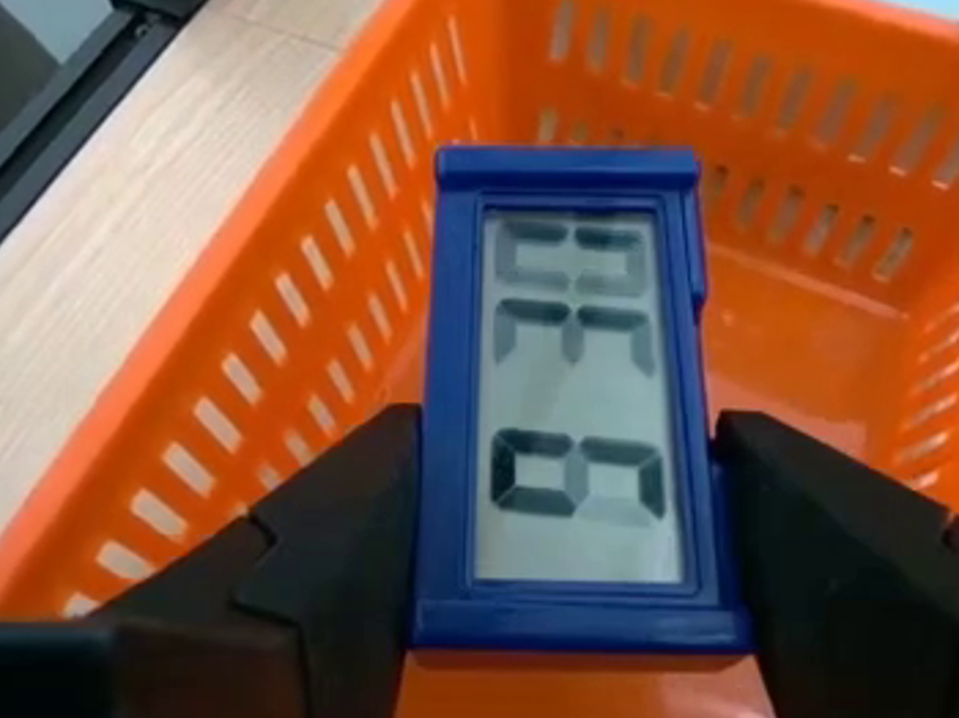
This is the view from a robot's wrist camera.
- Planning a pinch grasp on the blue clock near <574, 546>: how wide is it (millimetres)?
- Approximately 30 mm.
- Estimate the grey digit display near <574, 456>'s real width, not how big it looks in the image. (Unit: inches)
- 0.8 in or so.
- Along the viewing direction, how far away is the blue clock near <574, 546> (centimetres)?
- Depth: 8.9 cm.
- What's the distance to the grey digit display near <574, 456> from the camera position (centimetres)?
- Approximately 9.4 cm.
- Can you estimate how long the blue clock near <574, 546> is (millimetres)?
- 57 mm, roughly.
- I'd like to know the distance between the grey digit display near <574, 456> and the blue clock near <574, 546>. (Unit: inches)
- Roughly 0.4 in.
